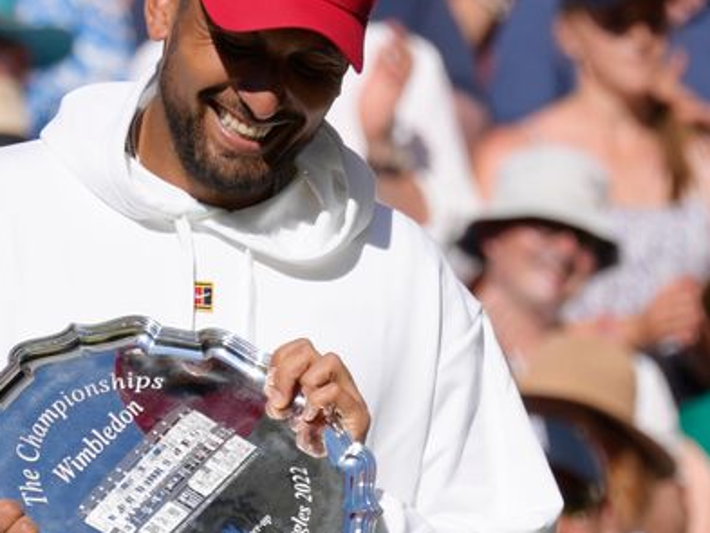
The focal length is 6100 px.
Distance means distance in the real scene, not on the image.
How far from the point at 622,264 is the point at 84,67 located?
1.65m

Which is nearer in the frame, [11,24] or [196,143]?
[196,143]

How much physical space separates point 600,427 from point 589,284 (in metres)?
1.75

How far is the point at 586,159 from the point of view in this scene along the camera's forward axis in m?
16.7

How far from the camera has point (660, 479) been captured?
14.9m

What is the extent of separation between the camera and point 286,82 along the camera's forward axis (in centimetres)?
757

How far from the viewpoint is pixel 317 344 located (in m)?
7.79

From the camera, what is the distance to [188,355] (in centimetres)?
739

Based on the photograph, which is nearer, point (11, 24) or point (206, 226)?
point (206, 226)

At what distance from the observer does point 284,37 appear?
7481 millimetres

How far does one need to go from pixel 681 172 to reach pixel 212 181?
965cm

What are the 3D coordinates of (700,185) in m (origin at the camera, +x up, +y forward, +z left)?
(0.23, 17.46, -0.99)

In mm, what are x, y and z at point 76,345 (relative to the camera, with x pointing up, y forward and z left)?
(-96, 7350, 335)

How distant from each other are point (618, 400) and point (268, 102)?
24.3ft

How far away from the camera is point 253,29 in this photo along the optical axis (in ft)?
24.3

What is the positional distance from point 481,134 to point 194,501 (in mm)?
10531

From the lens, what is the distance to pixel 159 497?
7.23m

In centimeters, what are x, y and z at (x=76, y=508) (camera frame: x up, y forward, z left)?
(-28, 715, 33)

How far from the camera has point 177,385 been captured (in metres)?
7.39

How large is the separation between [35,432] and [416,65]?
1003 centimetres

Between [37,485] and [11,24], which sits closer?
[37,485]
